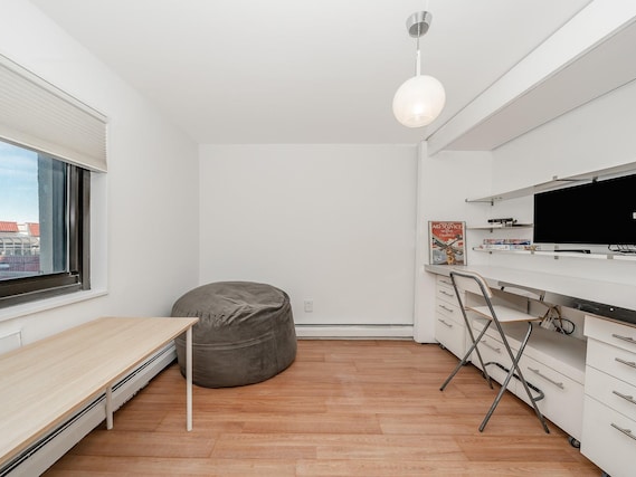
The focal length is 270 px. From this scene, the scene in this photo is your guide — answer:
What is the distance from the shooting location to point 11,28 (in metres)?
1.35

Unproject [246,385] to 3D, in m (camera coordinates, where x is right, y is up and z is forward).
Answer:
(-0.56, -1.17, 2.18)

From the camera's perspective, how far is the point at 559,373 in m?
1.52

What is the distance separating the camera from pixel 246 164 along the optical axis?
328cm

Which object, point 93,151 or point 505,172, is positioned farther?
point 505,172

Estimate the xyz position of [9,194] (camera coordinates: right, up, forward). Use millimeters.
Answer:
(-1610, 229, 1503)

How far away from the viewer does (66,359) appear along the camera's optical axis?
121 cm

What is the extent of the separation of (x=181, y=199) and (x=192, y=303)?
1143 mm

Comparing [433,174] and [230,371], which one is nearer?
[230,371]

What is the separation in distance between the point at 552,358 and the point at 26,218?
10.4 ft

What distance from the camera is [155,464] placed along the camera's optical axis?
1467 mm

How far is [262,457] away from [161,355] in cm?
143

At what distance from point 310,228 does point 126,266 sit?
181 cm

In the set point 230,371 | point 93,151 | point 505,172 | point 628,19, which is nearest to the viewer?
point 628,19

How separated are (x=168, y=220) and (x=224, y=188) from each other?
33.2 inches

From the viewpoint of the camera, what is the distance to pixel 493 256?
2.90 metres

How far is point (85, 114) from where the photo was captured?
68.4 inches

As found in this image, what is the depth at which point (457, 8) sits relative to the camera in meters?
1.32

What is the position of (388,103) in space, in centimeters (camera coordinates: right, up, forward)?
(60, 114, 224)

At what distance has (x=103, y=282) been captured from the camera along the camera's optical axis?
1.90 m

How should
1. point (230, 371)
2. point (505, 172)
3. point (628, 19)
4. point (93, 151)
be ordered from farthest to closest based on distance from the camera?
point (505, 172), point (230, 371), point (93, 151), point (628, 19)

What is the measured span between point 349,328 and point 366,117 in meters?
2.31

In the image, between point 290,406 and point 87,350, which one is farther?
point 290,406
